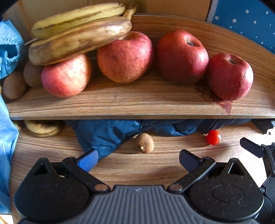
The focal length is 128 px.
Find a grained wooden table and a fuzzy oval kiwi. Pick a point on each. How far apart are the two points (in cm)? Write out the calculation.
Grained wooden table: at (154, 167), depth ~ 17.7 cm
Fuzzy oval kiwi: at (144, 143), depth ~ 17.0 cm
Gap in the image plane ~ 4.1 cm
Depth gap = 17.7 - 17.0 = 0.7 cm
Total distance = sqrt(gap in the image plane**2 + depth gap**2) = sqrt(4.1**2 + 0.7**2) = 4.2 cm
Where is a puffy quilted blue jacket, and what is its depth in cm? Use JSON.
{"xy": [106, 136], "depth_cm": 16.3}
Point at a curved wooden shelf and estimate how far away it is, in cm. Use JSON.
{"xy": [141, 105], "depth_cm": 14.5}
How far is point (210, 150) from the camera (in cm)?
18.5
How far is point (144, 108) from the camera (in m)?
0.143
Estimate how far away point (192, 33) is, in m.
0.139
